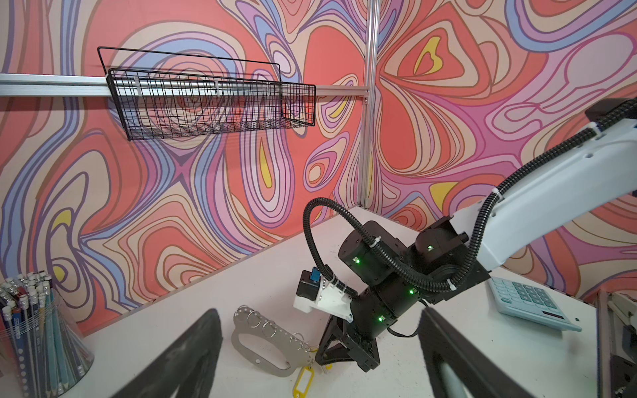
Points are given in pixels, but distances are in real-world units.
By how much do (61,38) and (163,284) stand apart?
1.666 feet

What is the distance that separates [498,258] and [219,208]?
0.62 meters

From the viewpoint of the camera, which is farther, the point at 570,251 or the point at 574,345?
the point at 570,251

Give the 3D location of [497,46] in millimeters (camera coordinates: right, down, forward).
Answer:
(463, -365, 582)

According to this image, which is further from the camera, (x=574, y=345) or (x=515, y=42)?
(x=515, y=42)

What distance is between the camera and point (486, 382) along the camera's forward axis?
0.196 ft

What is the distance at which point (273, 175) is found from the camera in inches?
28.64

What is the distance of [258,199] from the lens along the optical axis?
0.71m

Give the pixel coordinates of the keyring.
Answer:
[265, 366]

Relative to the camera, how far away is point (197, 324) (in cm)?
8.0

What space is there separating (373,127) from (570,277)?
72.8 centimetres

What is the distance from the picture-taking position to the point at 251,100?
2.032 feet

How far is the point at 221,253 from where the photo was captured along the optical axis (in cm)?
66.7

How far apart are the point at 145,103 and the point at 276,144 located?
0.33 m

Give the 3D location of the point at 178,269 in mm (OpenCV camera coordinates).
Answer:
(-379, 184, 594)

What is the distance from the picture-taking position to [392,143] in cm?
87.9

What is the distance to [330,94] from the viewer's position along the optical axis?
2.542 ft

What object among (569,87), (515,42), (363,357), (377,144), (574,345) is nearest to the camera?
(363,357)
